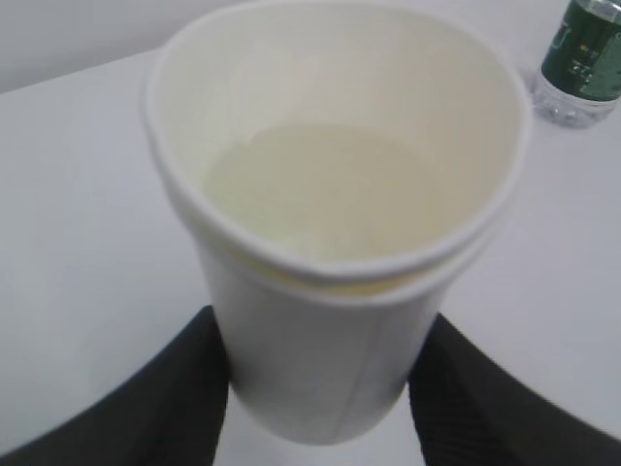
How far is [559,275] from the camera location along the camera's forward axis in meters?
0.26

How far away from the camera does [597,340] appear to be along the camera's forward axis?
0.761 feet

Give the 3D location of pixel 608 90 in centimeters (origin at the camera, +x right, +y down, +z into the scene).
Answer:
(20.1, -8.5, 32.4)

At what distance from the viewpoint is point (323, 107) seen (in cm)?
13.0

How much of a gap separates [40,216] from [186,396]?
0.700 feet

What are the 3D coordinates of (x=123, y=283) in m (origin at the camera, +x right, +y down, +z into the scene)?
(-0.090, 0.032, 0.232)

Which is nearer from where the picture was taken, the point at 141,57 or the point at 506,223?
the point at 506,223

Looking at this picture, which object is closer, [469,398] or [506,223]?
[469,398]

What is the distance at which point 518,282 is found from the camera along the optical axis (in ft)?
0.83

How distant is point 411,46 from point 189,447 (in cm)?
10.1

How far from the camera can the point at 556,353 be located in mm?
225

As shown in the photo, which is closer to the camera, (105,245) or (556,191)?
(105,245)

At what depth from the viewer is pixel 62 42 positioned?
355mm

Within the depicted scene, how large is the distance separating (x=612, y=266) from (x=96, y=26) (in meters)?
0.38

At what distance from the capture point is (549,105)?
1.155 feet

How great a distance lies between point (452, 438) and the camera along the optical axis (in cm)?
8.8

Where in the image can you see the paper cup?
(330, 223)

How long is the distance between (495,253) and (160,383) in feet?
0.73
